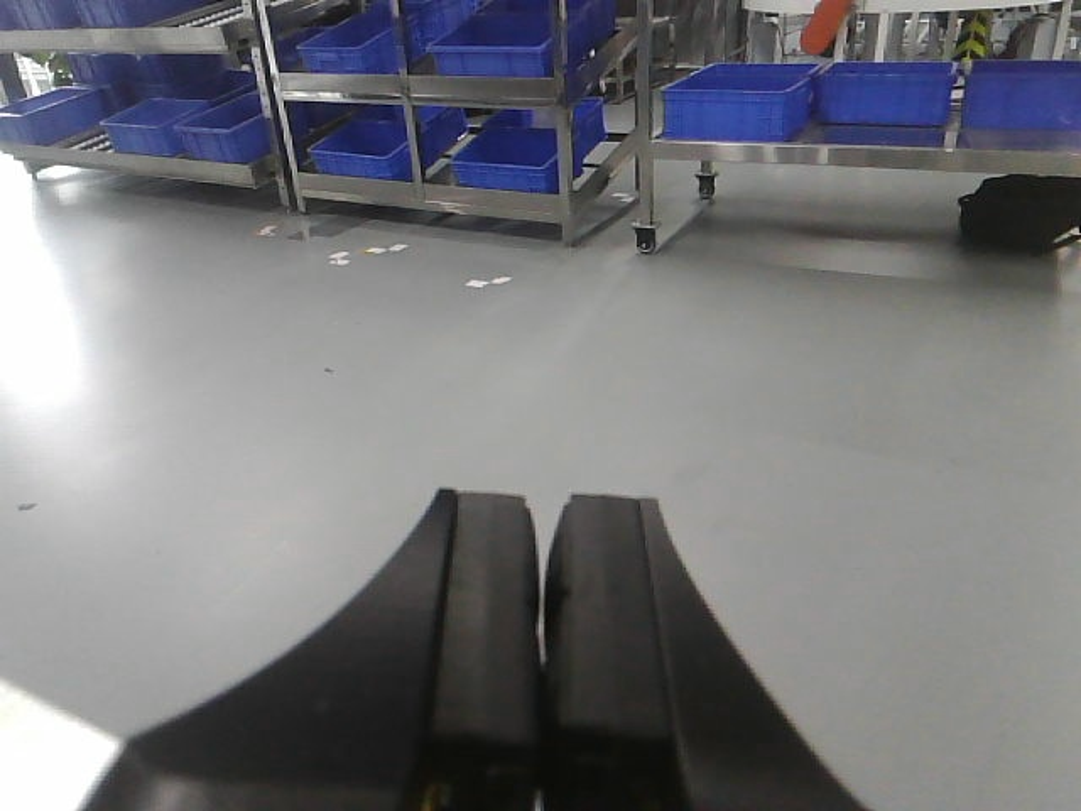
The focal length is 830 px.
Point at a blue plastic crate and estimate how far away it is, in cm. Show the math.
Position in the image: (727, 102)
Edge pixels: (664, 100), (809, 103)
Apparent size = √((809 − 664)² + (103 − 100)²) = 145 px
Real size ≈ 45.9 cm
Depth = focal length × real size ÷ apparent size = 830 × 45.9 ÷ 145 = 262.7 cm
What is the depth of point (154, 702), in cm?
123.8
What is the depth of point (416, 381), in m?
2.097
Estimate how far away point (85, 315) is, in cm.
263.2
